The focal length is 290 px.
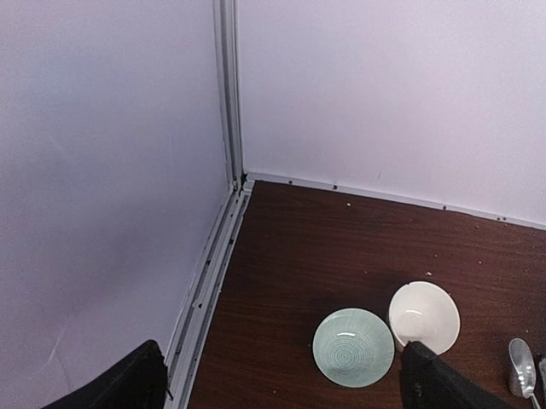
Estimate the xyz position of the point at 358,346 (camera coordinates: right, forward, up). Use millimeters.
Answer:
(108, 357, -183)

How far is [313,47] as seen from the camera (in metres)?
0.427

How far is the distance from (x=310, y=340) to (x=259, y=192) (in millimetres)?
320

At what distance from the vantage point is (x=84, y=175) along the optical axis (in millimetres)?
196

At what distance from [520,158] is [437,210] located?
0.784ft

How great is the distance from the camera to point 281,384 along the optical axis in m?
0.349

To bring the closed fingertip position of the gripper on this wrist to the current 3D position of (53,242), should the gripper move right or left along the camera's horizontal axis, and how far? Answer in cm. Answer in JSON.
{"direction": "left", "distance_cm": 17.0}

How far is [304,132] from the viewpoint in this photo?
1.813 ft

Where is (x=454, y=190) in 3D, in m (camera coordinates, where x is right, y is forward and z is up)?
(0.399, 0.578, 0.053)

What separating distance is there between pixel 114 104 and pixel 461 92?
1.761 feet

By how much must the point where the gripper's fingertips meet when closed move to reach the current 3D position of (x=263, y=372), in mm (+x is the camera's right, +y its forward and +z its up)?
(-25, 267, -170)

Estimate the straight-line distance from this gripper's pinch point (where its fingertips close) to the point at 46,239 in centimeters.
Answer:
18.6

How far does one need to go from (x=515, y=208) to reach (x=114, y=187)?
2.717 feet

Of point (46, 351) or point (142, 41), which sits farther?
point (142, 41)

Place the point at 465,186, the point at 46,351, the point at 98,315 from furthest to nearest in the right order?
the point at 465,186, the point at 98,315, the point at 46,351

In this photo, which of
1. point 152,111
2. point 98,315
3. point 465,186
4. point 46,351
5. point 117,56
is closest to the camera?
point 46,351

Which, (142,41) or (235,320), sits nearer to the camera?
(142,41)

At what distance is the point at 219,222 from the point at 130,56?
37.6 cm

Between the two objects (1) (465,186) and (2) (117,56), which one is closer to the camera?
(2) (117,56)

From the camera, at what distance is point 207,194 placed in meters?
0.515

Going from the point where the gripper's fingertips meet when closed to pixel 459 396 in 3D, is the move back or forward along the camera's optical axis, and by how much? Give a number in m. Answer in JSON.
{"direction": "back", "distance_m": 0.038}

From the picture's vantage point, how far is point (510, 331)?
38.6 cm

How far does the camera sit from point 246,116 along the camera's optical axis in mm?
547

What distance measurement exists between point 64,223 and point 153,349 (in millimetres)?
157

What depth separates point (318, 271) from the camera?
0.476 metres

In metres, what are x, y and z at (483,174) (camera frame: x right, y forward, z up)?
(0.453, 0.530, 0.087)

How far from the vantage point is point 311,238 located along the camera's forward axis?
0.522 metres
